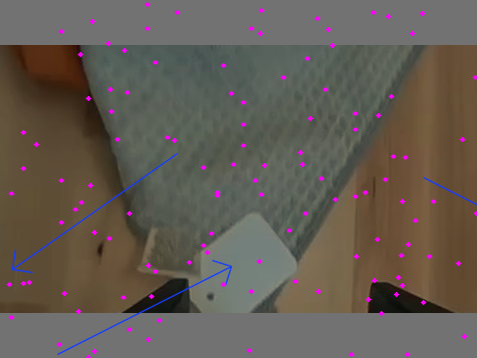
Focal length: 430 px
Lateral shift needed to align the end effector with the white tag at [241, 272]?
About 0.011 metres to the left, I think.
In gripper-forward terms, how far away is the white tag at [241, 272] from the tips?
Close to 0.081 metres.
